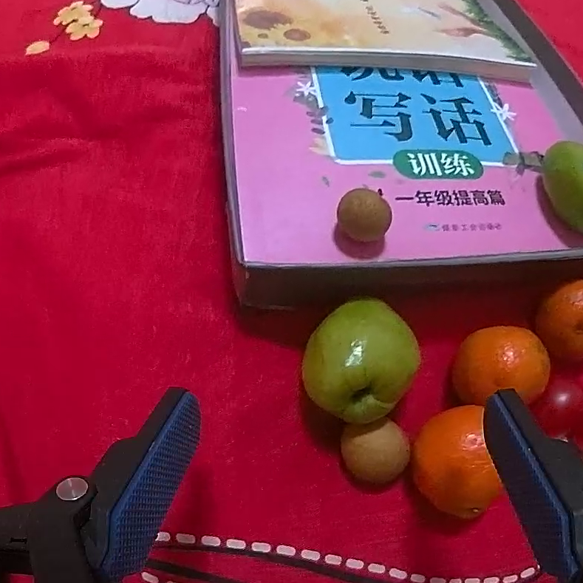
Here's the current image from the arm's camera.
Q1. Is the large green apple at [361, 357] more than 22mm in width?
A1. Yes.

Q2. The red floral bedspread at [0, 244] to the glossy pink book cover at [448, 147], how far (mm)?
A2. ~233mm.

Q3. For this photo, is the glossy pink book cover at [448, 147] or the large green apple at [361, 357] closer to the camera?
A3. The large green apple.

